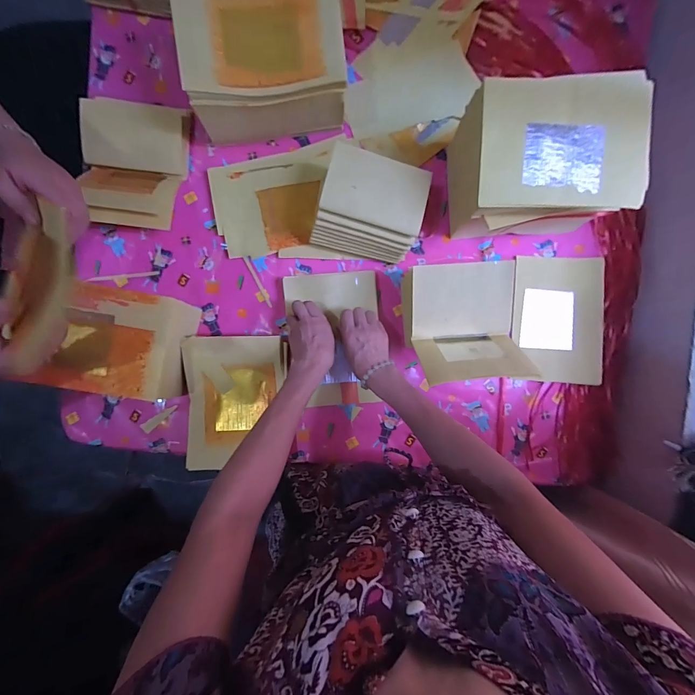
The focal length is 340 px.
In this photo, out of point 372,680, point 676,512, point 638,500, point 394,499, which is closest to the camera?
point 372,680

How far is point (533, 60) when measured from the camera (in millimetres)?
595

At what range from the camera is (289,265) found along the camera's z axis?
0.616 m

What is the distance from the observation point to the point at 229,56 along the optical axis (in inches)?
18.97

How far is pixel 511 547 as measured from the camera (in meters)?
0.285

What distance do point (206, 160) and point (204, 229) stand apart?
125mm

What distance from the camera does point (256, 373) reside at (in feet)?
1.917

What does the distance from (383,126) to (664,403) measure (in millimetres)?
659

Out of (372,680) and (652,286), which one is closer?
(372,680)

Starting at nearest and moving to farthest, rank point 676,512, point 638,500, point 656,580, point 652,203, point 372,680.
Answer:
point 372,680, point 656,580, point 676,512, point 638,500, point 652,203

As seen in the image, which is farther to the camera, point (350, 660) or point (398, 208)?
point (398, 208)

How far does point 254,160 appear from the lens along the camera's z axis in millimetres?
611

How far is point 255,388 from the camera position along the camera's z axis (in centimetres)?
58.9

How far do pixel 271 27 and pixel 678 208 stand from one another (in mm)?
700

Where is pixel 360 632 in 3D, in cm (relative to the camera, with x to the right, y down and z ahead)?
(0.8, 17.8, 21.2)

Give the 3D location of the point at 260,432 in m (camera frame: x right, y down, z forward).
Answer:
(-0.107, 0.104, 0.419)

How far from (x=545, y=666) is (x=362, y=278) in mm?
516

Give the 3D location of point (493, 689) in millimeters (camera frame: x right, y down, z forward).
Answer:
(76, 178, 177)

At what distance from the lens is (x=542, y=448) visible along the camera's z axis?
62.8cm

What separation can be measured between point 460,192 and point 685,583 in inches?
23.80

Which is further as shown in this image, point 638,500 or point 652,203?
point 652,203

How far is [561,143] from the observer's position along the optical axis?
0.461m

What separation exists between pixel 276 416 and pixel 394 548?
0.219 m
